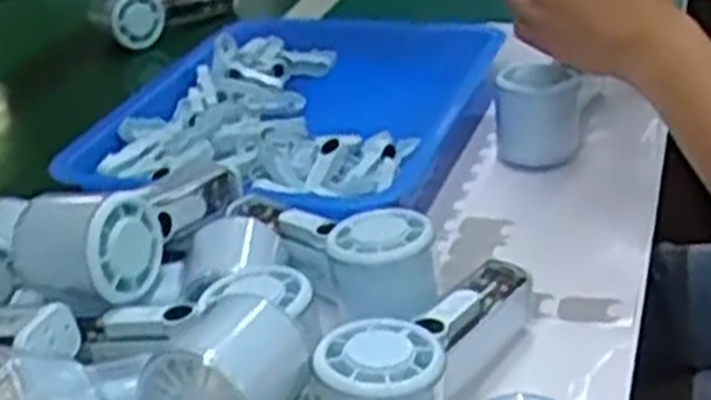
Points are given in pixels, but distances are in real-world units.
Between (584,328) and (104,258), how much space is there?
0.26 m

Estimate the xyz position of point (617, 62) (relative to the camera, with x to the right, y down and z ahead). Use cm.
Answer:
(15.6, -8.2, 63.6)

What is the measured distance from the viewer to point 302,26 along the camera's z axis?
39.40 inches

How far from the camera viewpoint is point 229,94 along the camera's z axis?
34.38 inches

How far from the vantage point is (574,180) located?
697 millimetres

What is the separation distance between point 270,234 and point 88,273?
0.10 m

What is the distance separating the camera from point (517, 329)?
1.882 ft

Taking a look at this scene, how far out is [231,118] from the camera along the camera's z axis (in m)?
0.82

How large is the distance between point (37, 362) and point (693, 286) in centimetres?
53.1

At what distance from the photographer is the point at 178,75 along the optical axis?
0.88 metres

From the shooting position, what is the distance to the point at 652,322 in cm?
77.9

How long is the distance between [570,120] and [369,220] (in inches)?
8.51

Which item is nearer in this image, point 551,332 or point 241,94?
point 551,332

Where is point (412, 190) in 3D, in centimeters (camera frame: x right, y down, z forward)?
(3.8, -0.6, 71.3)

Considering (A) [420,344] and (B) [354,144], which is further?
(B) [354,144]

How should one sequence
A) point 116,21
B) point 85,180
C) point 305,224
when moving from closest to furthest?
point 305,224 < point 85,180 < point 116,21

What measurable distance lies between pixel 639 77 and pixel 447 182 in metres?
0.16

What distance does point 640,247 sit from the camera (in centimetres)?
62.7

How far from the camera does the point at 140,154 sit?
0.77m

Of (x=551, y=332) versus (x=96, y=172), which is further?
(x=96, y=172)

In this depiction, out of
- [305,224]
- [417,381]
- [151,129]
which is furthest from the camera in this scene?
[151,129]

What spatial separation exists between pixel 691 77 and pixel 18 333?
37.0cm

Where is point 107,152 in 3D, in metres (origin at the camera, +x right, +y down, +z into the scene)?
(-0.178, -0.034, 0.763)
